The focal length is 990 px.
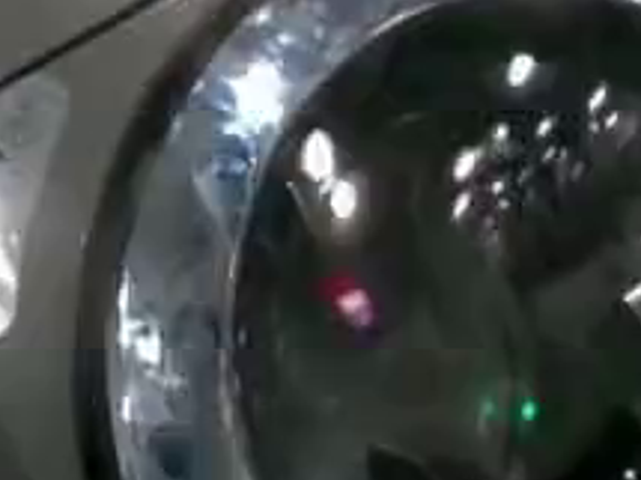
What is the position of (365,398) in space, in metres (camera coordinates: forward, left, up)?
(0.626, -0.025, -0.098)

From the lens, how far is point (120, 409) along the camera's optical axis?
20.71 inches

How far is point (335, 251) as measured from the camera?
0.632 metres

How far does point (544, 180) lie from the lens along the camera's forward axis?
0.689m

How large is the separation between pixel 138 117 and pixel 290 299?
14.4 centimetres

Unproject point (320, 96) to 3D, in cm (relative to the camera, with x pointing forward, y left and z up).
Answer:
(60.0, 0.2, 8.5)

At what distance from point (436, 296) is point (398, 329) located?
35 millimetres

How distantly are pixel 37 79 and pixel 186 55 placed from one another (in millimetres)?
92

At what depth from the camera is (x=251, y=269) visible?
1.887 ft

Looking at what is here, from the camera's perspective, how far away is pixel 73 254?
560 millimetres

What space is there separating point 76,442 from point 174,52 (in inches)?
9.47

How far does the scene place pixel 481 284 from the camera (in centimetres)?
66.7

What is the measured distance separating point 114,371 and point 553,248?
0.307 m

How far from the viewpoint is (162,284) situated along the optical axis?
1.787ft

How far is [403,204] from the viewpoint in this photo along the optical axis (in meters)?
0.657

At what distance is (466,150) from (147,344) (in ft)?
0.850

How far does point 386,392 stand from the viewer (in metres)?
0.633

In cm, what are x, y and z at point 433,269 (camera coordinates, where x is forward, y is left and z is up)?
(66.0, -6.9, -1.9)
